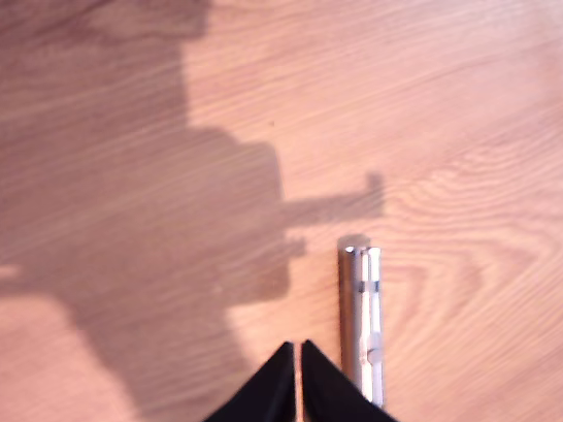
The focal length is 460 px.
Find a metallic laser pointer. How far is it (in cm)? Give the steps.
Pixel: (362, 343)
Edges: (341, 326), (381, 325)
Apparent size = sqrt((381 - 341)^2 + (326 - 325)^2) = 40 px
Physical size: about 1.9 cm
Depth = focal length * physical size / apparent size = 460 * 1.9 / 40 = 21.9 cm
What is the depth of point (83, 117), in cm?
18.7
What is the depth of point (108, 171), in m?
0.19
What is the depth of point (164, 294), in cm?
20.1
